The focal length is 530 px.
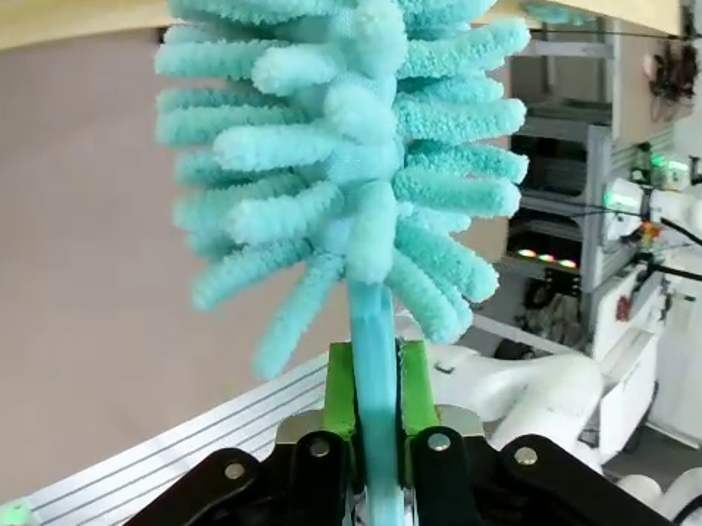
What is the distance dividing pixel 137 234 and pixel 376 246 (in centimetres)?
44.3

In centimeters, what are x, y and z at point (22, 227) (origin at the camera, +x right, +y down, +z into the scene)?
(-28.7, -2.9, 40.4)

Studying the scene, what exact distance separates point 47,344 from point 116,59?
26.9 cm

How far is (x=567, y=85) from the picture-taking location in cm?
284.8

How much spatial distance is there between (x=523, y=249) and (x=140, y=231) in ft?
7.313

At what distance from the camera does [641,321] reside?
212.6 cm

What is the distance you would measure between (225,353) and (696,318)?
10.302ft

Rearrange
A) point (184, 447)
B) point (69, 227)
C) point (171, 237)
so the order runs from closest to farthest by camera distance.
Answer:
point (69, 227)
point (171, 237)
point (184, 447)

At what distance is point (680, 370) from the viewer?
300.6cm

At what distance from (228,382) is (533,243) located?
7.097 feet

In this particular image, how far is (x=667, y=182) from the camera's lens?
7.144ft

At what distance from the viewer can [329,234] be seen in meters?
0.102

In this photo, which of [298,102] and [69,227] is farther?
[69,227]

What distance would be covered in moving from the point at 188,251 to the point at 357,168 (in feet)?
1.520

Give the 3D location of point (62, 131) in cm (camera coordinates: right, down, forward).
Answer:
(-25.3, -11.2, 40.9)

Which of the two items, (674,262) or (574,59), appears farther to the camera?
(574,59)

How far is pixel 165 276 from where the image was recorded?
516 mm

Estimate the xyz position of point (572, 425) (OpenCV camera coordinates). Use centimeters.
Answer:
(33.4, 25.0, 74.0)

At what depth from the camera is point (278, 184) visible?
0.102 meters

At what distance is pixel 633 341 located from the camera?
1.988 meters

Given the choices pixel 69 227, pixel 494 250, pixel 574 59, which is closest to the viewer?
pixel 69 227

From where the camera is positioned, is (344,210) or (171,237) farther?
(171,237)

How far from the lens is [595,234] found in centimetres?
171.5
